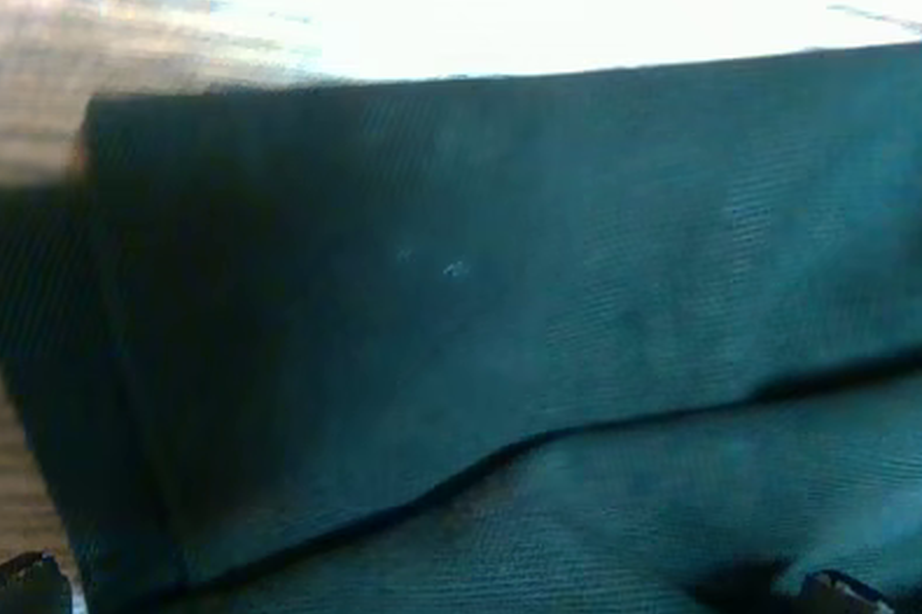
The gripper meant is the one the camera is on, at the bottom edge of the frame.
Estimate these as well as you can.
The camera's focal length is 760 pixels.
Question: From what the wrist cam shows, up or down to be dead-on the black fabric at (514,360)?
Answer: Up.

Question: do i go right to grab the black fabric at (514,360)? (Y/N)
Answer: Y.

Question: From this vantage point, how far off is the black fabric at (514,360)? Answer in centimetres. Round it.
Answer: 11 cm.

